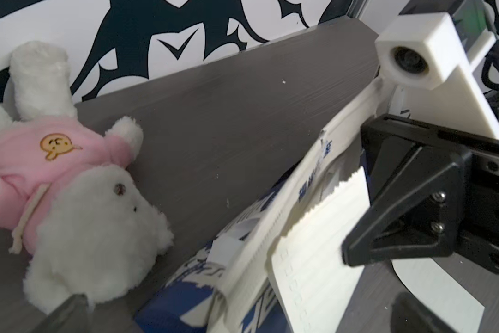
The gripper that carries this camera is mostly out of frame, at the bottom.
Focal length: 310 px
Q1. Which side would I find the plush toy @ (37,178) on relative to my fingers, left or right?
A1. left

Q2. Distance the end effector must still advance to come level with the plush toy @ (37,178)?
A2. 7.3 in

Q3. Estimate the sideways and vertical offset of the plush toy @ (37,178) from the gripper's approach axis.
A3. 7.5 in left, 3.1 in down

